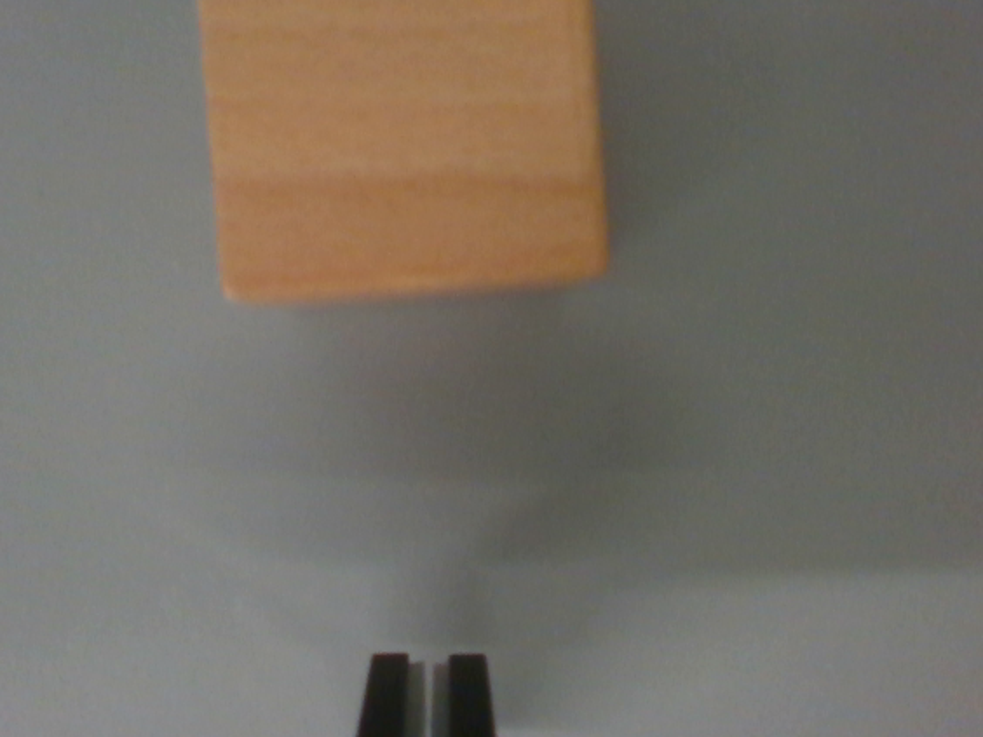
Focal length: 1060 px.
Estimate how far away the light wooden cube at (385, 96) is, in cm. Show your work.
Real span ≈ 4.3 cm
Endpoints: (207, 107), (597, 84)
Span in pixels = √((597 − 207)² + (107 − 84)²) = 391 px
Distance from the camera = focal length × real span ÷ span in pixels = 1060 × 4.3 ÷ 391 = 11.7 cm
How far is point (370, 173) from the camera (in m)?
0.119
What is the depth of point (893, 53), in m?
0.161
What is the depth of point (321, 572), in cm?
16.4
